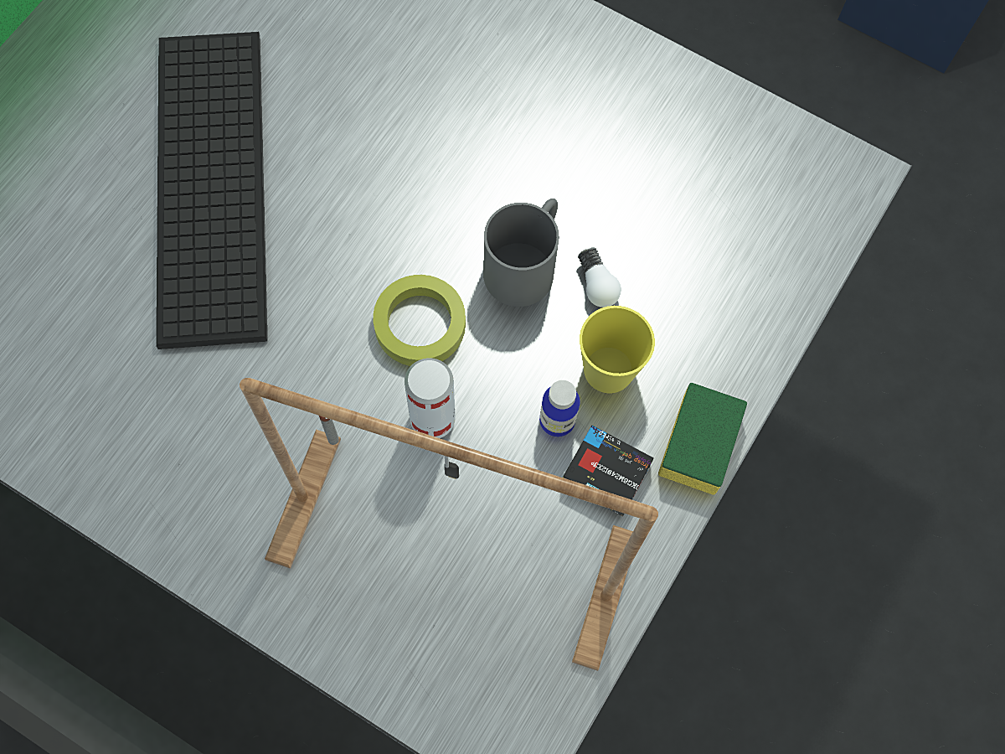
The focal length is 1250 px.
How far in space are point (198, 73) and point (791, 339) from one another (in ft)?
2.700

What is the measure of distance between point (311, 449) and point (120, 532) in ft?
0.763

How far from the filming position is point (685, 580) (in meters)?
2.191

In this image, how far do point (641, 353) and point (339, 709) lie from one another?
98.0 centimetres

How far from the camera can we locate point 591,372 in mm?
1425

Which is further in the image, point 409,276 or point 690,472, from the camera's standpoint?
point 409,276

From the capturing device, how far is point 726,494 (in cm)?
224.6

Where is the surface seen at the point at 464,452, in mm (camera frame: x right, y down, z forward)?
(-32, 64, 1048)

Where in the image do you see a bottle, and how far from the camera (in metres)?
[559, 409], 1.392 metres

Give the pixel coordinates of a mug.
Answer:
(521, 248)

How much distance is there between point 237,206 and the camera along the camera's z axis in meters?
1.541

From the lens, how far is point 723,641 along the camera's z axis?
2156 mm

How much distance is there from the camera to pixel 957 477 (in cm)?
226.6

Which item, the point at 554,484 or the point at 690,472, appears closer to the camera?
the point at 554,484

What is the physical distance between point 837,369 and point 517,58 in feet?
3.292

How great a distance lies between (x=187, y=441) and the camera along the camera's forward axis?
145.4 cm

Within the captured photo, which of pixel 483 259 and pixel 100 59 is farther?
pixel 100 59

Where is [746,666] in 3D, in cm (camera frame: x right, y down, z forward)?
(41.8, 49.6, 214.2)

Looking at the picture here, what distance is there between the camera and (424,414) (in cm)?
137.2
